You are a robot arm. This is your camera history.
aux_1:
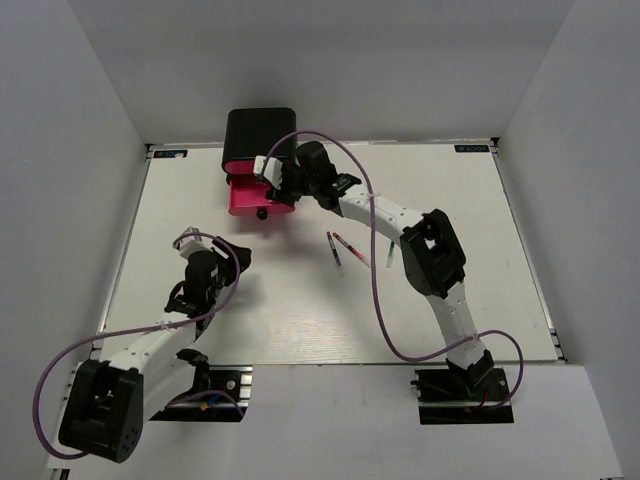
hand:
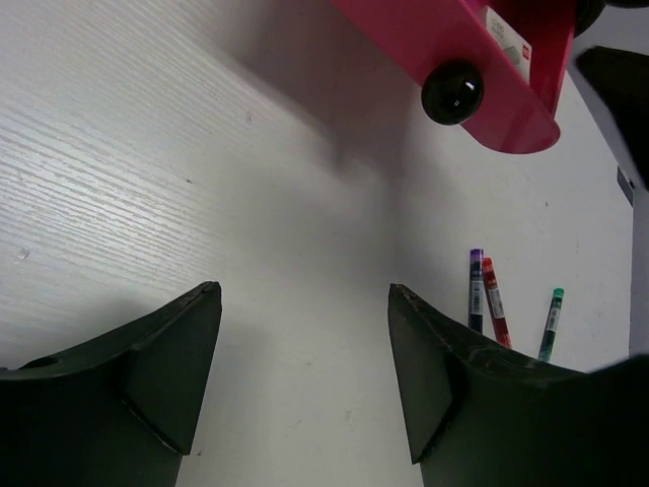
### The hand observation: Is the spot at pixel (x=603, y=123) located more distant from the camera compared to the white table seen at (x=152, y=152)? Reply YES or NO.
YES

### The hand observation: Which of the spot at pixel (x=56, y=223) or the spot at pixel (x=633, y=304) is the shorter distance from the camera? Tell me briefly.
The spot at pixel (x=56, y=223), it seems.

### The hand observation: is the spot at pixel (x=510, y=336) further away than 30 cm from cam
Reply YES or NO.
YES

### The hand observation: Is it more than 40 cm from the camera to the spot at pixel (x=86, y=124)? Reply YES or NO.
NO

